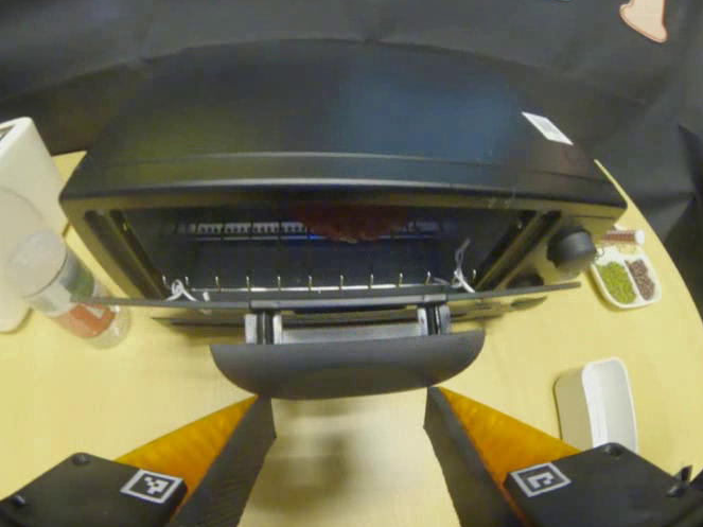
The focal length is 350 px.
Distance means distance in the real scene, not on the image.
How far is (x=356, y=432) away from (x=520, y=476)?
0.196 m

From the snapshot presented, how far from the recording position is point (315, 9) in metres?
0.343

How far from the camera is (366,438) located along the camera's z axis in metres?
0.236

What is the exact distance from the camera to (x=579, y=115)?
0.548 m

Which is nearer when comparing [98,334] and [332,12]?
[98,334]

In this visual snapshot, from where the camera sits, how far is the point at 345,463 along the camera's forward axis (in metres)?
0.220

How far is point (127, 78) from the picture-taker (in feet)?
1.218

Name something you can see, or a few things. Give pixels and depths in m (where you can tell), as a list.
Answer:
- plastic bottle [32,259]
- black electric oven [339,137]
- door handle [348,362]: 0.118 m
- white tray [596,402]
- wire rack [318,283]

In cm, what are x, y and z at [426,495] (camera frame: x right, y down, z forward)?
(6.2, 21.1, 20.6)

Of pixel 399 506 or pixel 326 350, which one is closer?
pixel 326 350

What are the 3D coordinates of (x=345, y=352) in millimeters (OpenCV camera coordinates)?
(-2, 36, 118)

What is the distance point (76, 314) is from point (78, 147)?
0.485 m

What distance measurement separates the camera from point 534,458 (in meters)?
0.079

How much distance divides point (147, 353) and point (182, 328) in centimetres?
4.3

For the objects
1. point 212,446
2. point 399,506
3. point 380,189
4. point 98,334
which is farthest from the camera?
point 98,334

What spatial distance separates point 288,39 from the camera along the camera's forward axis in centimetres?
38.2

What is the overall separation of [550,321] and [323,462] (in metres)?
0.273

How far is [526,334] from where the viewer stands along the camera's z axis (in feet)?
0.998
